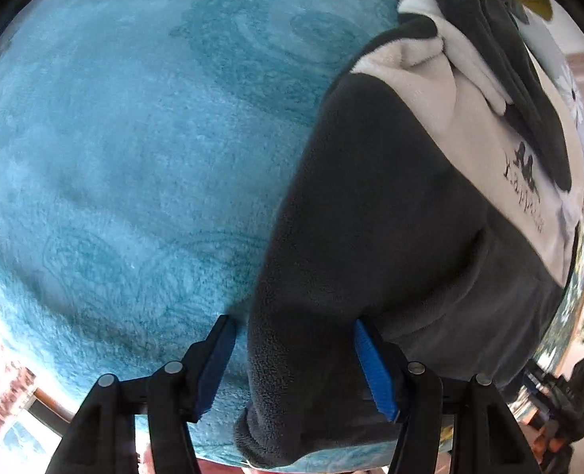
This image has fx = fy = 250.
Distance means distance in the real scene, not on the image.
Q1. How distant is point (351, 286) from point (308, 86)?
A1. 100 mm.

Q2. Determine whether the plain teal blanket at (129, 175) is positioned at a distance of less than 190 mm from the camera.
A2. Yes.

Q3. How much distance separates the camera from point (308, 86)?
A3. 107 mm.

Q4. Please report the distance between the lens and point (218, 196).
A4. 105 mm.

